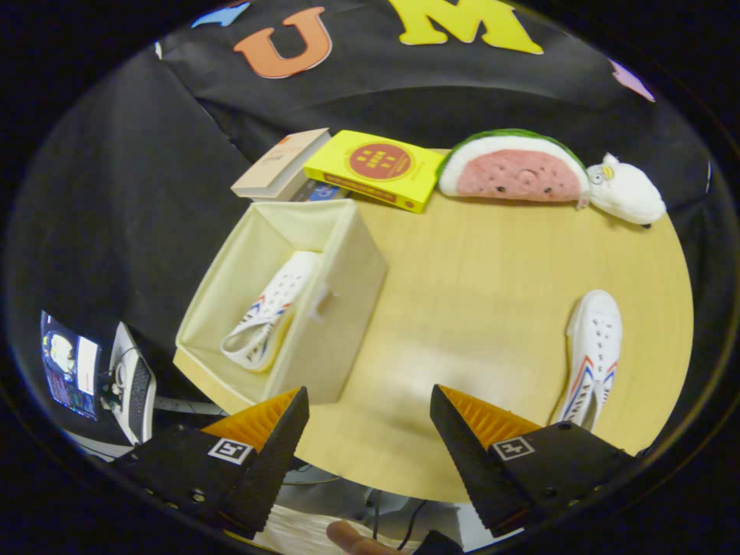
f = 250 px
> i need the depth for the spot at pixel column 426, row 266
It's 39.1 cm away.
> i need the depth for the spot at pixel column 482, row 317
It's 31.9 cm away.
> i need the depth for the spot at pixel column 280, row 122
It's 61.6 cm away.
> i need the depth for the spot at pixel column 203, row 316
It's 30.5 cm away.
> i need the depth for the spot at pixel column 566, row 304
It's 28.3 cm away.
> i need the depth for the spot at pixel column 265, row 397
It's 18.7 cm away.
